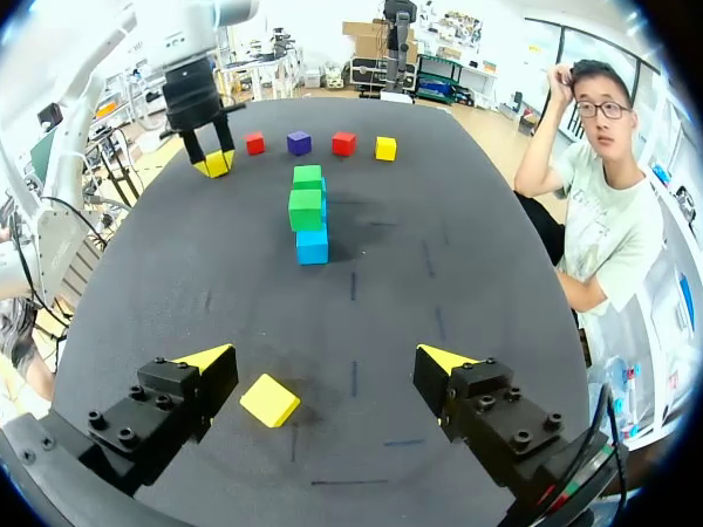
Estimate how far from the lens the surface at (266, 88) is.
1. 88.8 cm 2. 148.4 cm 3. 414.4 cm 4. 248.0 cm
4

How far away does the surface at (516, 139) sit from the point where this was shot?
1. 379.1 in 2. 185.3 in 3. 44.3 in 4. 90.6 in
4

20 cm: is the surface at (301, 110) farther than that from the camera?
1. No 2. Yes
2

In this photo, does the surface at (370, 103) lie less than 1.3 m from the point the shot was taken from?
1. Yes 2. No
1

